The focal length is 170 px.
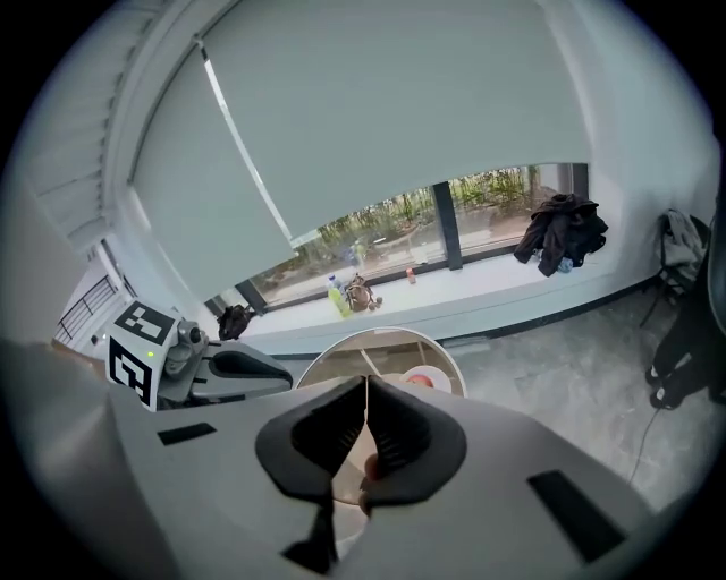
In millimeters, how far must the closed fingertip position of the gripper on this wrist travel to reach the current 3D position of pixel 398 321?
869

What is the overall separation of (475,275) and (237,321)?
6.784 feet

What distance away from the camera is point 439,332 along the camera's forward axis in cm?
96.8

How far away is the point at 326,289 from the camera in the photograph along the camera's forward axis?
4.353ft

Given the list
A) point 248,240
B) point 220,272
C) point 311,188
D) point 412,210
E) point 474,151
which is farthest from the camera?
point 220,272

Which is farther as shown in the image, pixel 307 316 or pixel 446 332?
pixel 307 316

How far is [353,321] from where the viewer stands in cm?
100.4

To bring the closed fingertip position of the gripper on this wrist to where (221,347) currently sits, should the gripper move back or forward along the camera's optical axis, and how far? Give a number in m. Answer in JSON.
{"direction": "forward", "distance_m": 0.071}

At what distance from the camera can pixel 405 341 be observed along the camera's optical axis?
2.233 ft

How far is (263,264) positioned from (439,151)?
1.28m

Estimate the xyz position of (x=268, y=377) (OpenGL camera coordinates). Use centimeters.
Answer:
(-11.4, -10.0, -17.2)

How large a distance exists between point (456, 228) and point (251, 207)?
1.23 meters

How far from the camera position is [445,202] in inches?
30.12

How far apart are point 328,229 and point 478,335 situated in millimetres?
1195

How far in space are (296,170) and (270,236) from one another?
1.486 feet

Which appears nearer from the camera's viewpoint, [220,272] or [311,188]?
[311,188]

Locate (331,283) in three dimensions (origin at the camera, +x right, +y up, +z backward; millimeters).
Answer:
(-202, 48, -1002)

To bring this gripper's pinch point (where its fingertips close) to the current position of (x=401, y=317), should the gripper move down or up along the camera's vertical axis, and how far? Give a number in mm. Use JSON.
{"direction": "down", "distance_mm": 90}

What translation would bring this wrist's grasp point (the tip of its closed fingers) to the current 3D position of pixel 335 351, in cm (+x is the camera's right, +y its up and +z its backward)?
(-13.6, -22.7, -66.1)

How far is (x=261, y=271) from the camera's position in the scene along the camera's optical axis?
1.18 meters

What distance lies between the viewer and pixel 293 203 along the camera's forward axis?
855 millimetres

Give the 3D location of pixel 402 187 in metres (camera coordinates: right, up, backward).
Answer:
(0.172, 0.497, -0.729)

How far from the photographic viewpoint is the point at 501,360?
2.666 ft

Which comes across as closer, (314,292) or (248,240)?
(248,240)

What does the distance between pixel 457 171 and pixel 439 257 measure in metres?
0.53

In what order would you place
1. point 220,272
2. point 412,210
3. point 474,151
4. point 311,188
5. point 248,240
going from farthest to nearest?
point 220,272 > point 248,240 > point 412,210 > point 311,188 > point 474,151

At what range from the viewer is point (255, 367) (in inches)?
7.17
